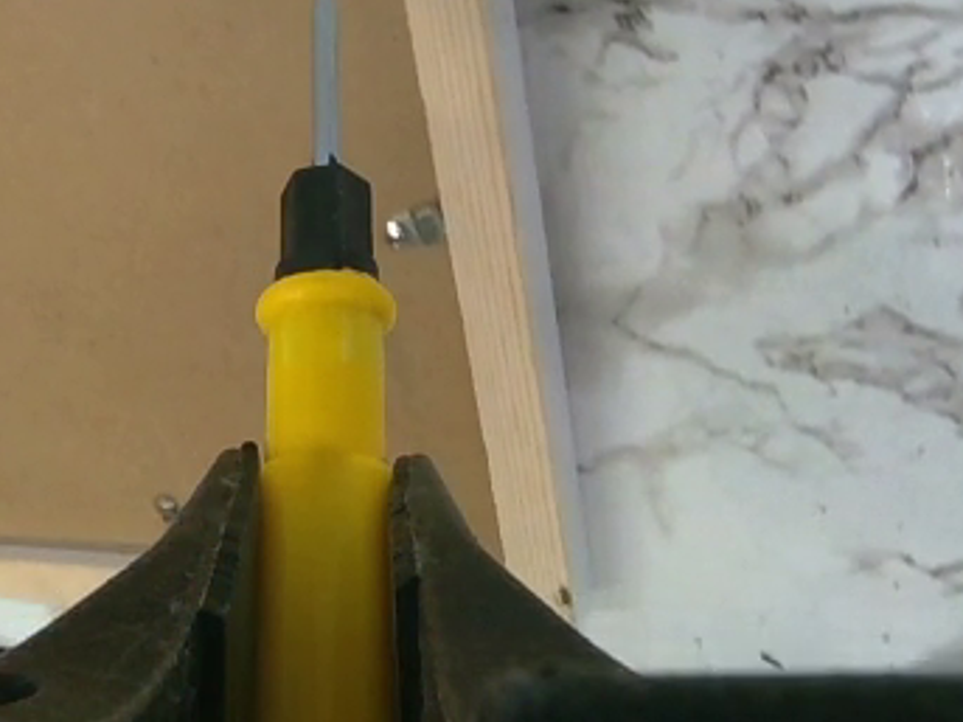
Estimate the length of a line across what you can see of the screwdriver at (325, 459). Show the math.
Physical size ≈ 1.4 cm
Edge pixels: (265, 459), (386, 459)
Size in the image = 386 − 265 = 121 px
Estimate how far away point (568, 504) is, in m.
0.26
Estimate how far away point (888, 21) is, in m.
0.21
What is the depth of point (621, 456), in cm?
26.2
